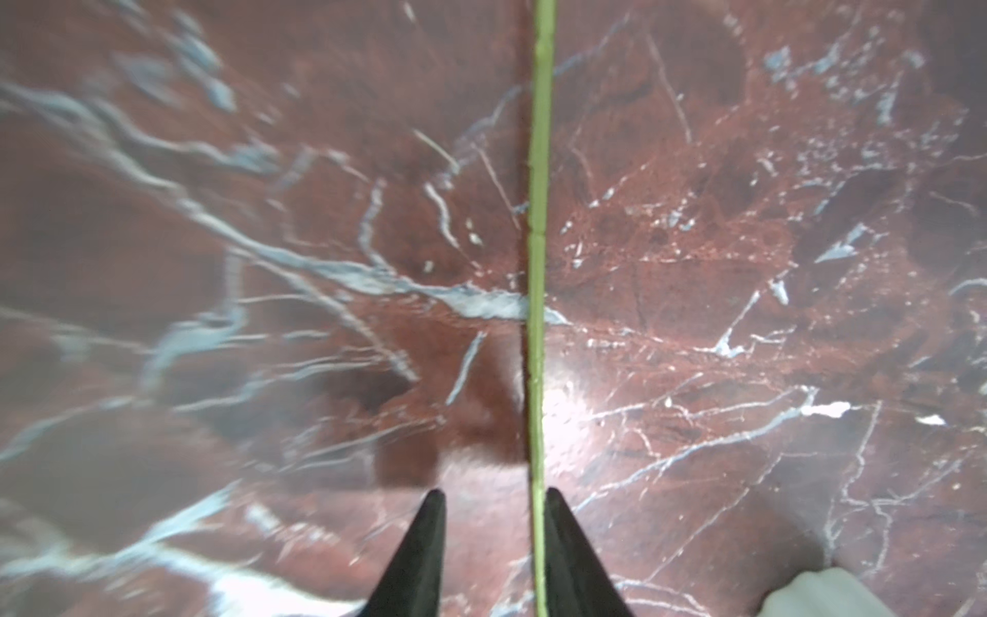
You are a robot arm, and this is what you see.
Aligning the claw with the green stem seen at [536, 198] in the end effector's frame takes 1 cm right and 7 cm up.
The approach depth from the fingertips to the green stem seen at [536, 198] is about 2 cm.
